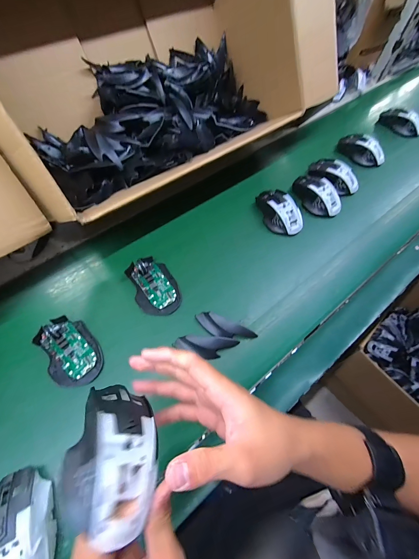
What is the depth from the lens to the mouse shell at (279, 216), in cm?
52.2
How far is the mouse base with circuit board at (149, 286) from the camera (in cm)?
43.6
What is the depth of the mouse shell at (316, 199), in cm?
54.9
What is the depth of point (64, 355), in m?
0.365
